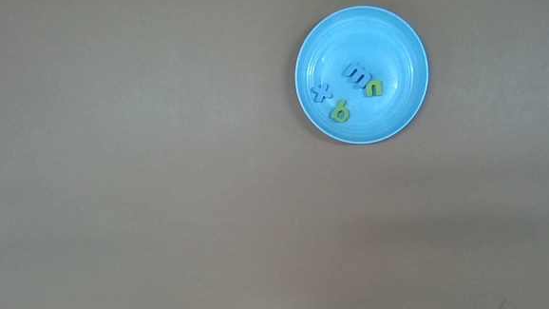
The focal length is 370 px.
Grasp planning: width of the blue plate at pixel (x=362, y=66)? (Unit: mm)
The blue plate at pixel (x=362, y=66) has a width of 197 mm.
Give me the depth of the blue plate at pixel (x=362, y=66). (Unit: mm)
The camera sees the blue plate at pixel (x=362, y=66) at a depth of 566 mm.
